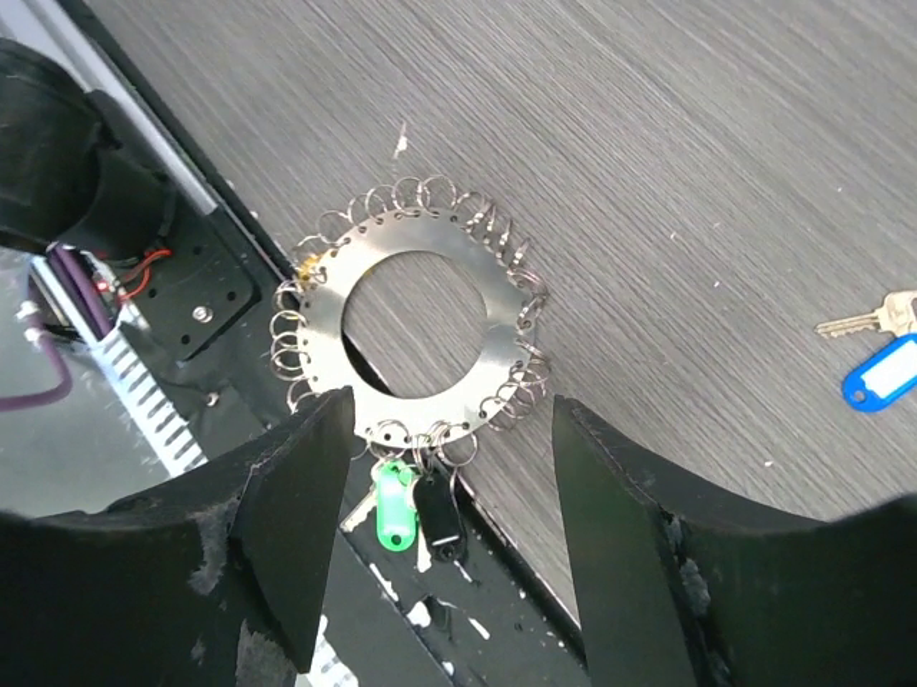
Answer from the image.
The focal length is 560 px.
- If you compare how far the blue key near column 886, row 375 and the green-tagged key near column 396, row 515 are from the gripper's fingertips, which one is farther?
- the blue key
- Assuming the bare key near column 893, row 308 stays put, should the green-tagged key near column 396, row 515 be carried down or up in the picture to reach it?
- up
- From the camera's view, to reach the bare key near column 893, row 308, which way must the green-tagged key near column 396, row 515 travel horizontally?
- right
